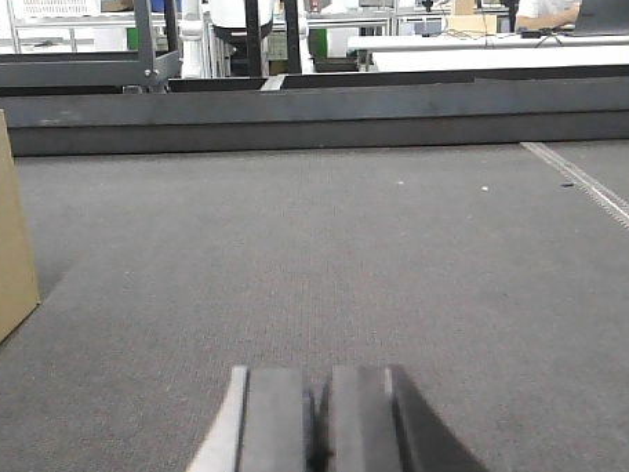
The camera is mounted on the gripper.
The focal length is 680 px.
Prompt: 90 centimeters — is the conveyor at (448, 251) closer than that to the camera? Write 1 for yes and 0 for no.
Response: 1

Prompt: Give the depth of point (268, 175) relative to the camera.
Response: 85.9 centimeters.

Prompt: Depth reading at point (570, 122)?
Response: 96.3 centimeters.

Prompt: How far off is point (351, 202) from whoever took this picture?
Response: 75.0 centimeters.

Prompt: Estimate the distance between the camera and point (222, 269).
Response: 59.3 centimeters.

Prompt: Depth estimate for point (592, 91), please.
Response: 95.2 centimeters.

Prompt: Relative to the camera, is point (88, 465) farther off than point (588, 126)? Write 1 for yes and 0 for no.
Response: 0

